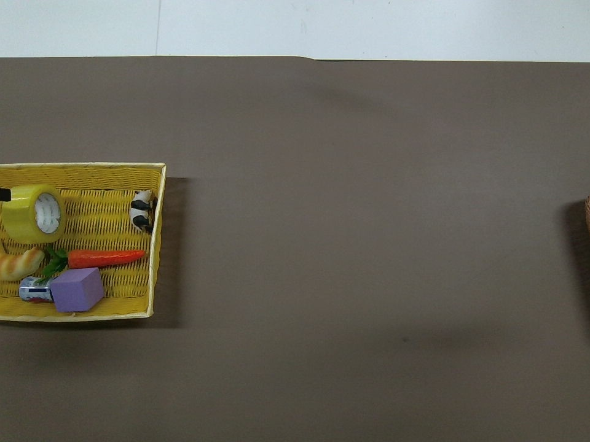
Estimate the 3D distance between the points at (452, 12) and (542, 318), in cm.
70.0
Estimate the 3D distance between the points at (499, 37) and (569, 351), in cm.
69.2
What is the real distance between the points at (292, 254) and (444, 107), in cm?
45.9
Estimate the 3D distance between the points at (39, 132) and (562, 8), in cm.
119.3
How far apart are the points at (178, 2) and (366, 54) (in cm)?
43.8
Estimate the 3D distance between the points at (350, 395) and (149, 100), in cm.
75.0
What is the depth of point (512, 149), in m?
0.903
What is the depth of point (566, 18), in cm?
95.8
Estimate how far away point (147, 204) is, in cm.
83.7
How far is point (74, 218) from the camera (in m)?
0.865
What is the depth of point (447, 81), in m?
0.928
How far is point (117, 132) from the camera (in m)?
0.897
